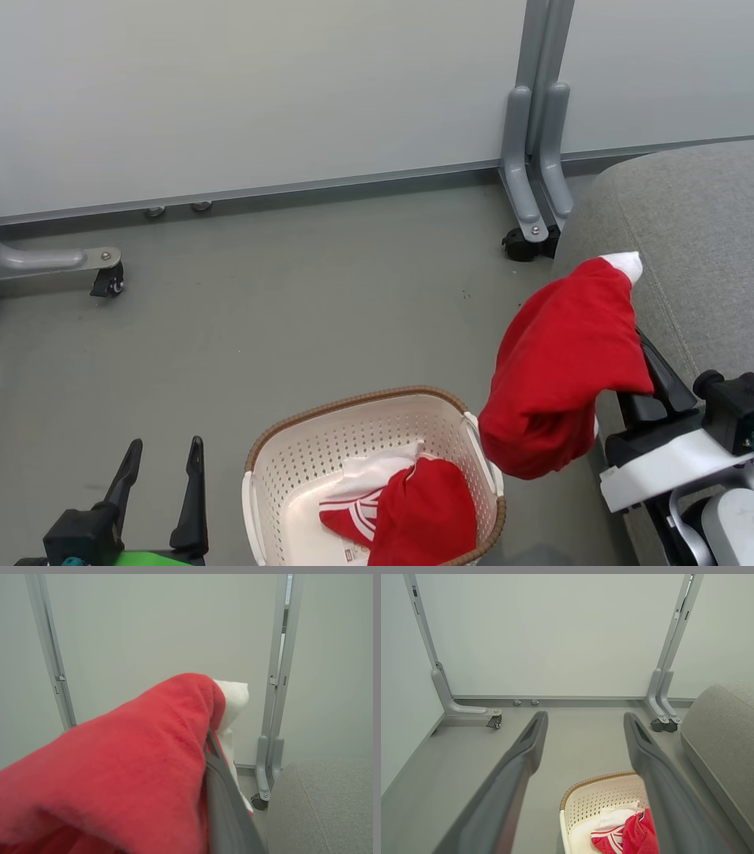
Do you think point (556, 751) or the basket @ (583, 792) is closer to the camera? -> The basket @ (583, 792).
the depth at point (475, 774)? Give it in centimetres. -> 64 centimetres.
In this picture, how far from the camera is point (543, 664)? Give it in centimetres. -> 82 centimetres.
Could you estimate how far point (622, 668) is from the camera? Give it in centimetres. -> 86 centimetres.
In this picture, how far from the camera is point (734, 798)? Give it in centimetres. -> 46 centimetres.
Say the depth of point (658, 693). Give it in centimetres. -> 94 centimetres.
